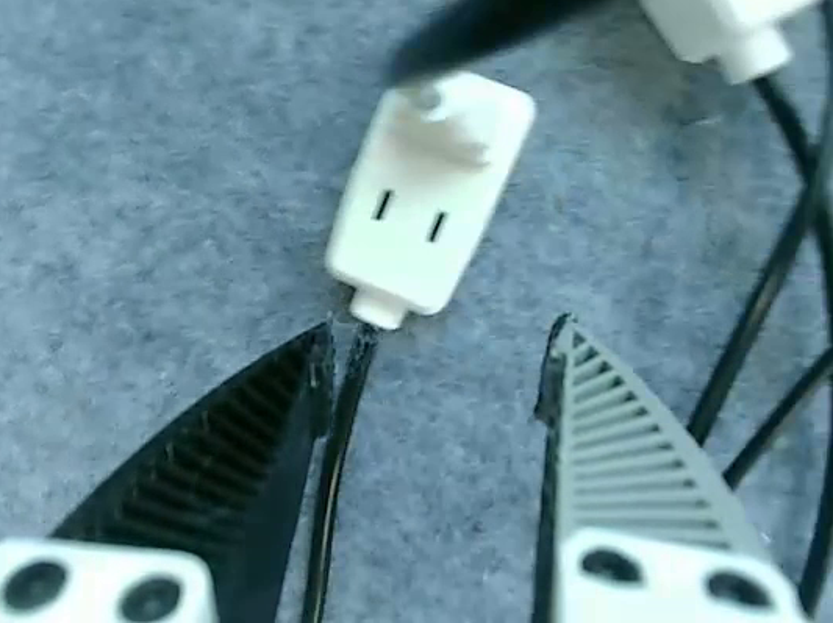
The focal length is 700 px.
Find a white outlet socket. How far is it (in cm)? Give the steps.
Pixel: (425, 208)
Edge pixels: (352, 169), (486, 225)
Apparent size = sqrt((486 - 352)**2 + (225 - 169)**2) = 145 px
Actual size ~ 2.9 cm
Distance = focal length * actual size / apparent size = 700 * 2.9 / 145 = 14.0 cm
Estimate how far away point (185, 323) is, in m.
0.173
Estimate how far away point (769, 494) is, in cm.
14.8
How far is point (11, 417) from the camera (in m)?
0.186
